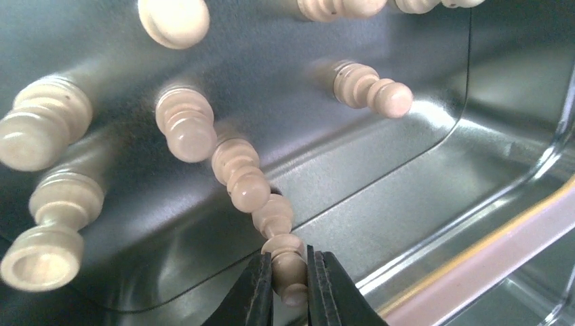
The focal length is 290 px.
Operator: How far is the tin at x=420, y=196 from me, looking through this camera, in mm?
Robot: 126
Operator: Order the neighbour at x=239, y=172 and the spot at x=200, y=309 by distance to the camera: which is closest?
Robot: neighbour at x=239, y=172
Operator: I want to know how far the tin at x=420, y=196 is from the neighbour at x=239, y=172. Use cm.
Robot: 8
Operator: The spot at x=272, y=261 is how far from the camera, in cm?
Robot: 8
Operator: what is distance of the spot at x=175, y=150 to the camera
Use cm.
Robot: 7
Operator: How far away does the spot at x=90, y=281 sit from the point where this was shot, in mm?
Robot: 103
